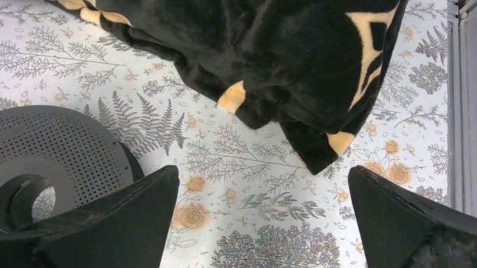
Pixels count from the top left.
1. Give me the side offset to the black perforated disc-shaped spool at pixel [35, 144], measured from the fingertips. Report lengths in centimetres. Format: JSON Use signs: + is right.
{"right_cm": -22.9}
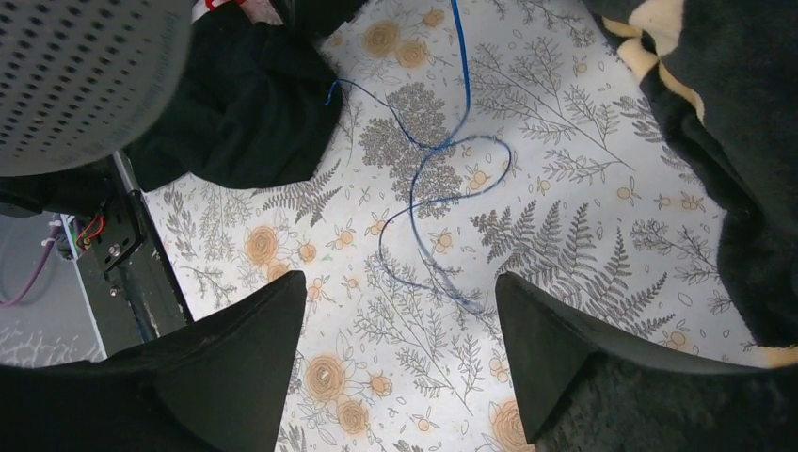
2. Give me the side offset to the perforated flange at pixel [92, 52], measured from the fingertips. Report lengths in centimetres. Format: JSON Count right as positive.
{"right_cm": -7.5}
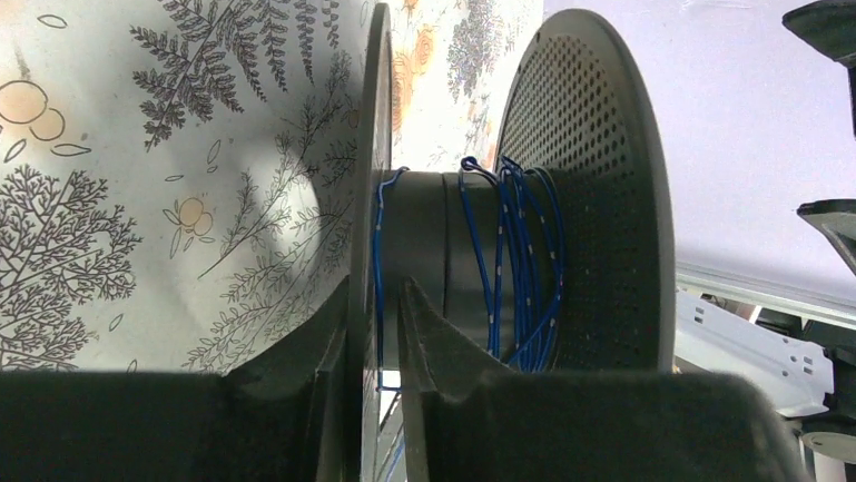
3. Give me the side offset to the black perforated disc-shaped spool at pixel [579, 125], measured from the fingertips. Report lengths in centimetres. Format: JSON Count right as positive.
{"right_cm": 6.8}
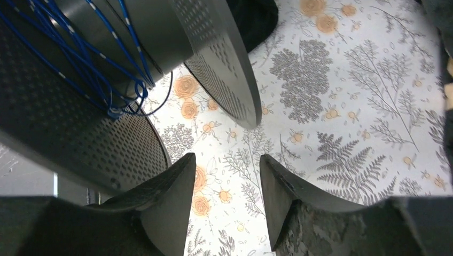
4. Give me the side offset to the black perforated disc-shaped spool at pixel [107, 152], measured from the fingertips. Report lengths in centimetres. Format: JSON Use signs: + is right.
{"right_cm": -4.9}
